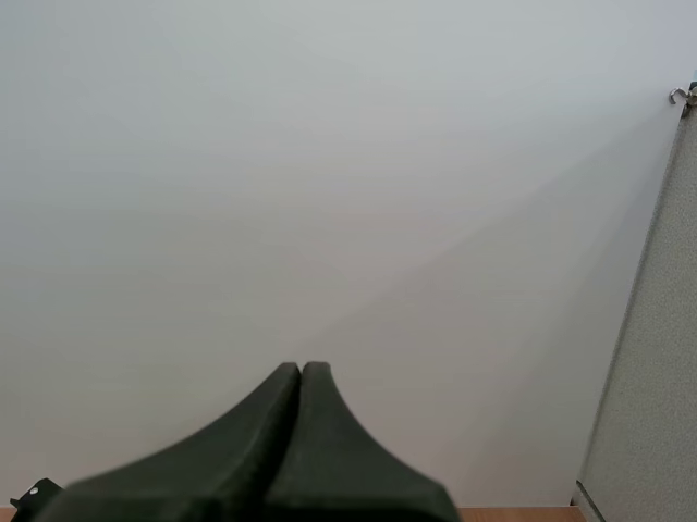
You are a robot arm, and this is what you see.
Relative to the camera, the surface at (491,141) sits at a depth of 18.8 inches.
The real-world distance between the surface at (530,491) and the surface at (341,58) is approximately 27.4 inches.
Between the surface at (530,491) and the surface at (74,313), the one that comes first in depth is the surface at (74,313).
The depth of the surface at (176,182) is 19.0 inches.
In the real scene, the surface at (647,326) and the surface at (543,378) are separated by 5.8 inches, point to point.
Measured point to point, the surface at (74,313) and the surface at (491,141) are 22.0 inches apart.
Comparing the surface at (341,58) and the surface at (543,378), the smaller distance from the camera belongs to the surface at (341,58).
